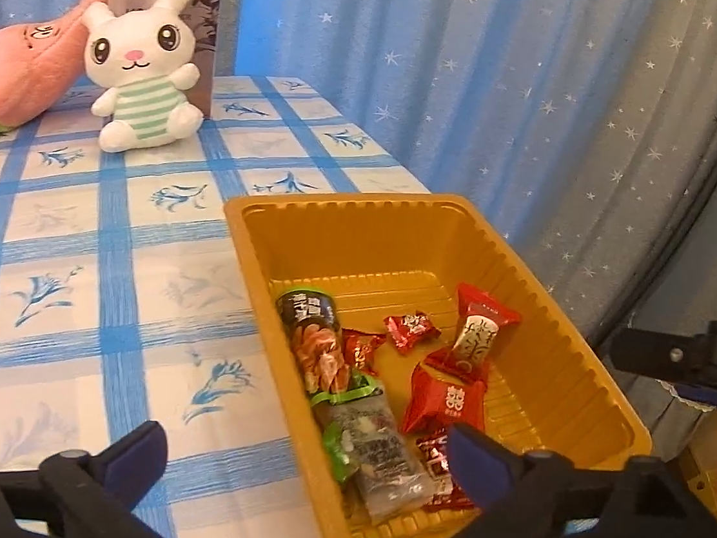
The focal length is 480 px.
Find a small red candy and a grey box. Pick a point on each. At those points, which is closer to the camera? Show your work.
Small red candy: pixel (411, 328), depth ≈ 35.0 cm
Grey box: pixel (198, 7), depth ≈ 47.8 cm
Depths: 35.0 < 47.8
Answer: small red candy
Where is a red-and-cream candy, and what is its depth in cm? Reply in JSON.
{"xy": [479, 336], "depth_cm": 32.8}
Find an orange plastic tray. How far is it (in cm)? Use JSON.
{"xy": [365, 226], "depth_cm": 38.8}
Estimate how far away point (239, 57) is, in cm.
74.8
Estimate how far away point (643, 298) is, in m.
1.08
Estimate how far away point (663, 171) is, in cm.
90.2
